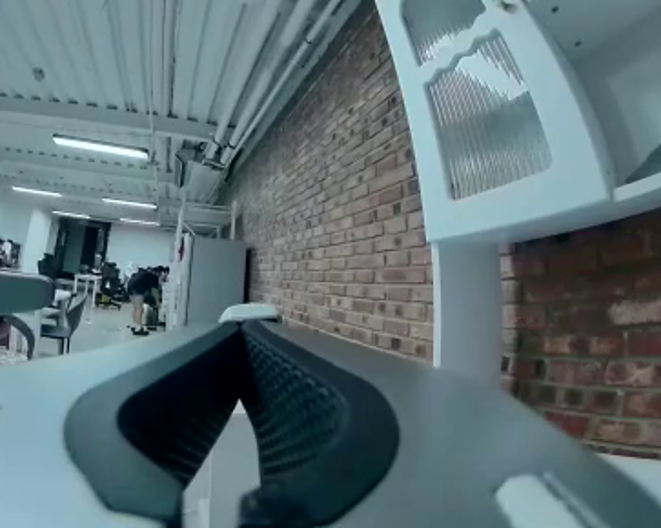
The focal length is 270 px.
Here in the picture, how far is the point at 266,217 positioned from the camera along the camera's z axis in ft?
7.044

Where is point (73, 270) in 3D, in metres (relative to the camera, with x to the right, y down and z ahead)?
(-4.077, 0.384, 3.329)

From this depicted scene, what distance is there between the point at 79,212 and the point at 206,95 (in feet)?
10.789

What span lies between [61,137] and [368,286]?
3530 millimetres

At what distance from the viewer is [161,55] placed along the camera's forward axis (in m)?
1.456

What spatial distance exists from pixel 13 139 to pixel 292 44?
4.194 meters

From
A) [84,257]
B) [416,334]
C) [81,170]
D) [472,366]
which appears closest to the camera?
[472,366]

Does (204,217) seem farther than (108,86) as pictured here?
Yes

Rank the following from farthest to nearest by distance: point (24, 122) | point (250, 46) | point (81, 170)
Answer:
point (81, 170) > point (24, 122) > point (250, 46)

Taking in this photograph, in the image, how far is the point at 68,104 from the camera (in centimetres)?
172.5

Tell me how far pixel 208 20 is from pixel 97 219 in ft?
12.985

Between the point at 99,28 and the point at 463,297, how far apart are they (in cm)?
255.8

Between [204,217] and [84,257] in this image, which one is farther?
[84,257]

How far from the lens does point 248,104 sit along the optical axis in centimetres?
179.7

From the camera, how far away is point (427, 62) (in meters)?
0.465

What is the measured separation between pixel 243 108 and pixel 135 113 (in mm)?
1339

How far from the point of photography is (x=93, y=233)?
11.429 feet

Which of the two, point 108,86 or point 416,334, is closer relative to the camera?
point 416,334

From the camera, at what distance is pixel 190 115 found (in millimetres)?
2441

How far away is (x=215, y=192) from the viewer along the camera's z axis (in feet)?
12.723

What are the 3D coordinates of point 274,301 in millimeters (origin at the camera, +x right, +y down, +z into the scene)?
(-382, 269, 1953)

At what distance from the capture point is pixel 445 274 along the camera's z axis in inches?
20.51

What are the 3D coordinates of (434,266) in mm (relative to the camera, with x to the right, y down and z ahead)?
(187, 9, 523)
